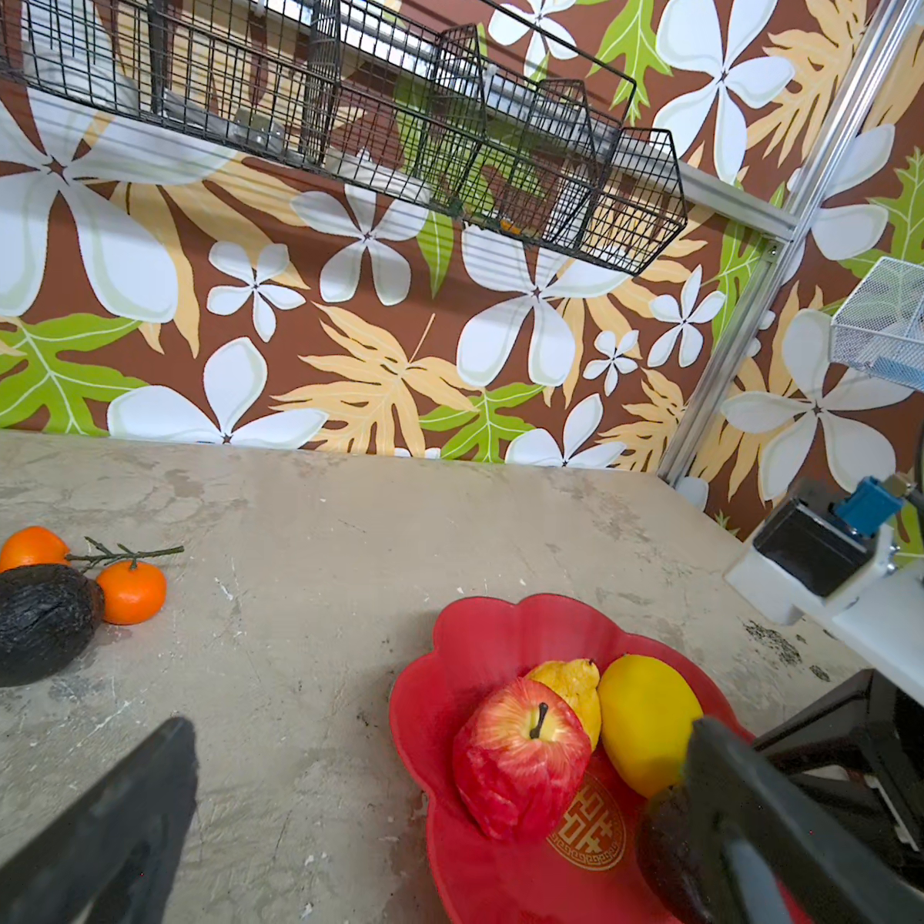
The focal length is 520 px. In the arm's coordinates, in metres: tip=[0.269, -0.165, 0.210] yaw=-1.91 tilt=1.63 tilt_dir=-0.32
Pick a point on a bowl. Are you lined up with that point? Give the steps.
Bowl: at (570, 877)
Where the gripper would land if lowered straight down: below the picture
Error right in the picture ≈ 0.131 m
Error up in the picture ≈ 0.106 m
Picture right, in the arm's axes = (cos(yaw), sin(yaw)) = (cos(-1.91), sin(-1.91)) = (-0.333, -0.943)
Picture up, in the arm's axes = (-sin(yaw), cos(yaw)) = (0.943, -0.333)
Move = error right × picture right + error up × picture up = 0.131 × (-0.333, -0.943) + 0.106 × (0.943, -0.333) = (0.056, -0.159) m
New position = tip + move = (0.269, -0.165) + (0.056, -0.159) = (0.325, -0.324) m
Distance to move = √(0.056² + (-0.159)²) = 0.169 m
Lined up (within 0.02 m)? 0.169 ≥ 0.02, so no
